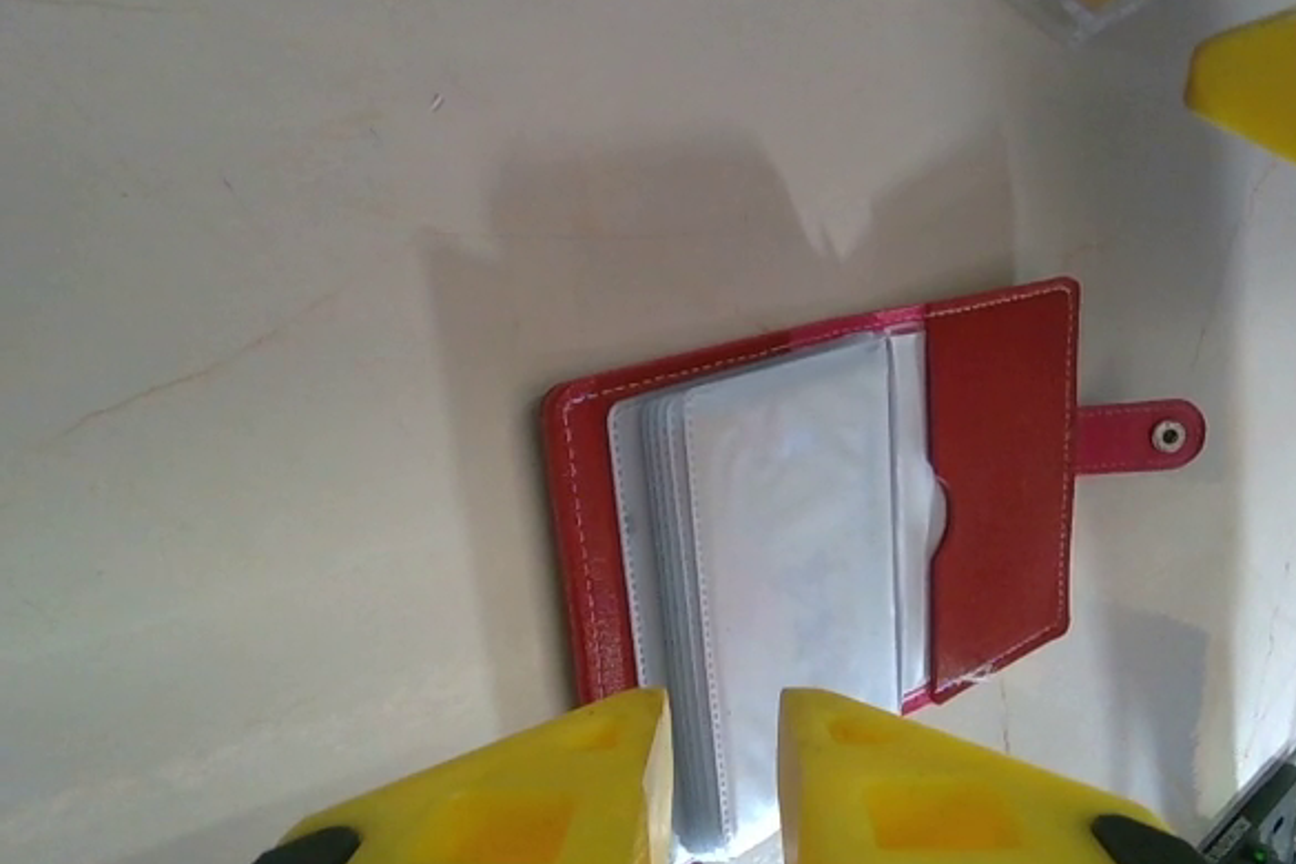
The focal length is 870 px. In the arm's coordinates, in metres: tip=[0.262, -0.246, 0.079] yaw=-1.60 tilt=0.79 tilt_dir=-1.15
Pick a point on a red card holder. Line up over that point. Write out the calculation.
Red card holder: at (1011, 433)
Going straight down, the gripper lands at: (465, 591)
Offset right in the image ~ 0.144 m
Offset up in the image ~ 0.009 m
Image right, in the arm's axes = (cos(yaw), sin(yaw)) = (cos(-1.60), sin(-1.60)) = (-0.029, -1.000)
Image up, in the arm's axes = (-sin(yaw), cos(yaw)) = (1.000, -0.029)
Move = offset right * image right + offset up * image up = 0.144 * (-0.029, -1.000) + 0.009 * (1.000, -0.029) = (0.005, -0.144) m
Target = tip + move = (0.262, -0.246) + (0.005, -0.144) = (0.267, -0.390) m
Distance to move = sqrt(0.005**2 + (-0.144)**2) = 0.144 m
Lined up to begin with (within 0.02 m)? 0.144 >= 0.02, so no
